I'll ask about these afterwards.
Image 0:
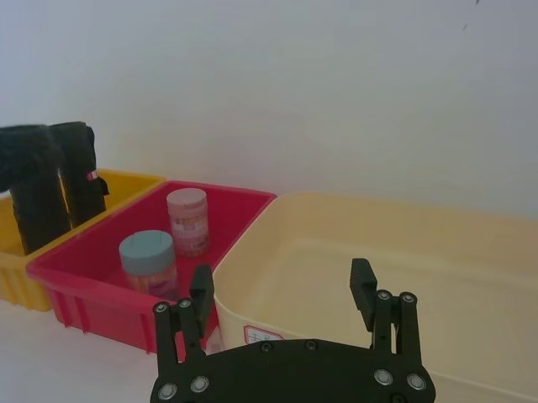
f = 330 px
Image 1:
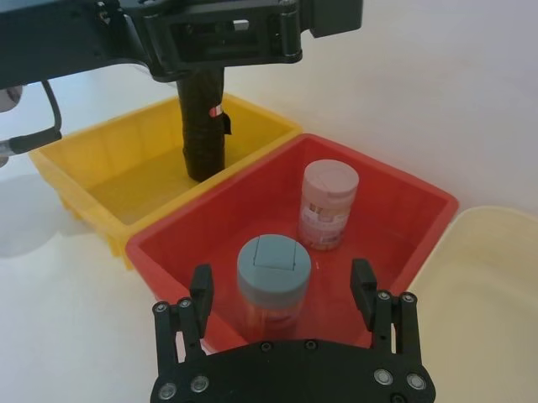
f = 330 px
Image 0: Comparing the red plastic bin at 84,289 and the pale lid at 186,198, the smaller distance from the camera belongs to the red plastic bin.
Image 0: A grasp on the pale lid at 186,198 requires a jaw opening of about five centimetres.
